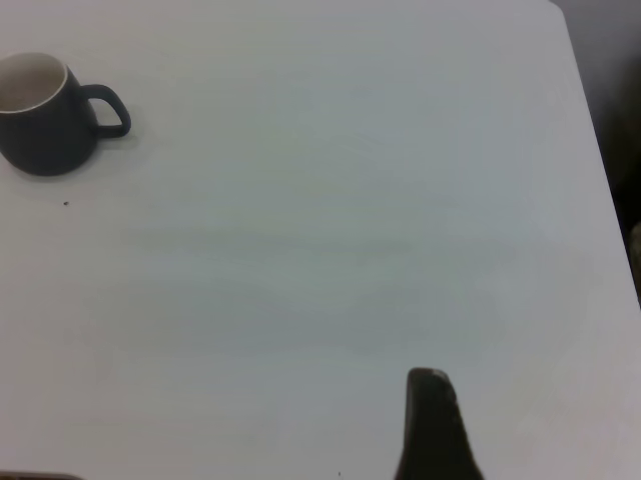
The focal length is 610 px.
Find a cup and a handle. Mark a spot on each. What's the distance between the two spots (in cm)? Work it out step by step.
Cup: pixel (50, 129), depth ~ 54.2 cm
Handle: pixel (101, 92), depth ~ 56.8 cm
Offset across the image ~ 5.3 cm
Depth offset = 56.8 - 54.2 = 2.6 cm
Straight-line distance = sqrt(offset across the image**2 + depth offset**2) = sqrt(5.3**2 + 2.6**2) = 5.9 cm
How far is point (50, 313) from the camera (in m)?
0.52
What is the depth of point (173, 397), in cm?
47.7
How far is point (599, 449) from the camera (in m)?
0.46
